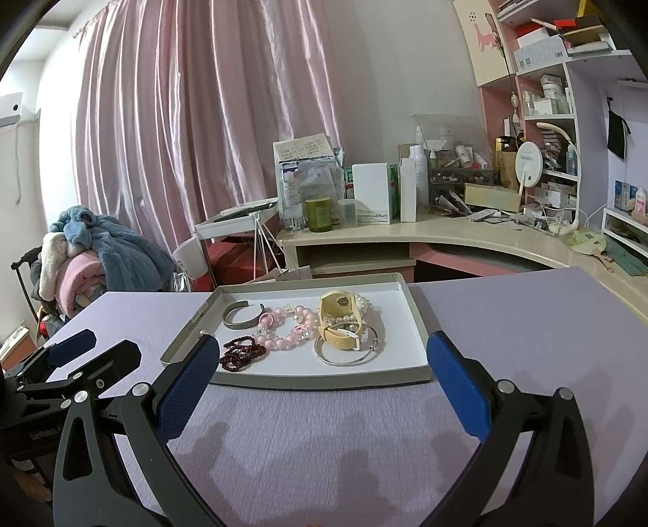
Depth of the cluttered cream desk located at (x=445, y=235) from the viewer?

60.8 cm

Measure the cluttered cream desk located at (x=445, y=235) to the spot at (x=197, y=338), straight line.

61.2 cm

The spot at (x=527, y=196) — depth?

66.0 cm

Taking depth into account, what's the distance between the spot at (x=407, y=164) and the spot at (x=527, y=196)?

50.0 cm

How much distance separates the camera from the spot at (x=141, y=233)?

110.0 cm

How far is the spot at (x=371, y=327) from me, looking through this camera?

29.1 cm

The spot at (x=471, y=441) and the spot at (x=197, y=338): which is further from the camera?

the spot at (x=197, y=338)

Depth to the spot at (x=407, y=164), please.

67.1 cm

